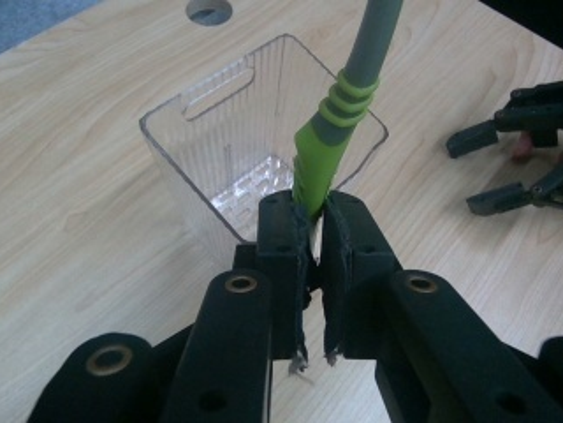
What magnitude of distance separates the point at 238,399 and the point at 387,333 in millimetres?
39

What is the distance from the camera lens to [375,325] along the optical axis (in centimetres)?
8.2

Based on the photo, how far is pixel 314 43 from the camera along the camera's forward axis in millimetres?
398

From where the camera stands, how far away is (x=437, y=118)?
36.9 centimetres

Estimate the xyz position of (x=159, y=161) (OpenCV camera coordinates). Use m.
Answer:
(-0.066, -0.027, 0.205)

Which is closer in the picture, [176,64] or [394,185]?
[394,185]

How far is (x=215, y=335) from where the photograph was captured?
2.35 inches

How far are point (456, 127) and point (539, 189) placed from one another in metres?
0.110

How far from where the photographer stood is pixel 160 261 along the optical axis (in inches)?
11.01

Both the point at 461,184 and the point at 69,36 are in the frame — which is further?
the point at 69,36

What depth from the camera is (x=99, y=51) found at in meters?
0.364

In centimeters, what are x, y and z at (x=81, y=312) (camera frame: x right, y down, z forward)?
(-13.8, 7.0, 25.9)

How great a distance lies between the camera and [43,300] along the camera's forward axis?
259 millimetres

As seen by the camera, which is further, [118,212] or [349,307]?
[118,212]

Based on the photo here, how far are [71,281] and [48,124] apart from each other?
14.5 cm

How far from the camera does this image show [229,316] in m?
0.064

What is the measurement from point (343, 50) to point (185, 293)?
0.291 m
